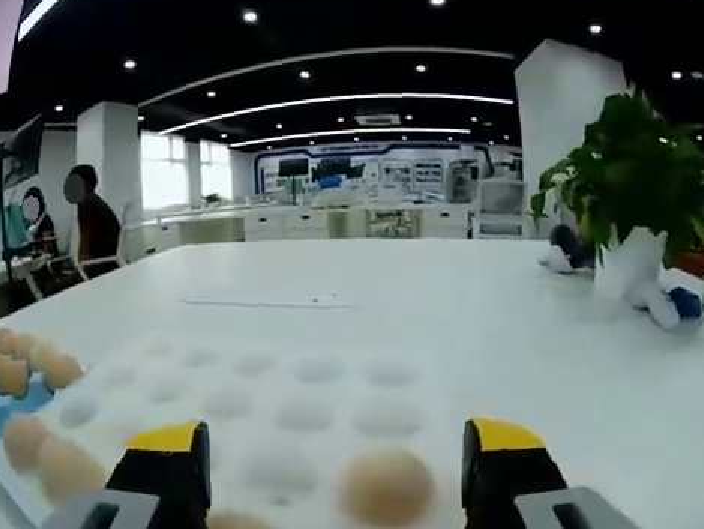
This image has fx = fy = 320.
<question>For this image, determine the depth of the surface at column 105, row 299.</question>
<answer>Roughly 19.3 inches from the viewpoint.</answer>
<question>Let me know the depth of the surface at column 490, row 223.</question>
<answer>Estimated at 99.7 inches.</answer>
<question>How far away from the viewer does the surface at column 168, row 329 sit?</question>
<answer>The camera is 14.4 inches from the surface at column 168, row 329.</answer>
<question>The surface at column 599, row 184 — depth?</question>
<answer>The surface at column 599, row 184 sits about 13.7 inches away.</answer>
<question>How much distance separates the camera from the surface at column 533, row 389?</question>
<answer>8.9 inches or so.</answer>
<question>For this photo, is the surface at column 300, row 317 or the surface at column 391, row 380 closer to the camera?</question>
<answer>The surface at column 391, row 380 is nearer.</answer>
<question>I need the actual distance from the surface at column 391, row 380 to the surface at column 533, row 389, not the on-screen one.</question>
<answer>Roughly 5.1 inches in a straight line.</answer>
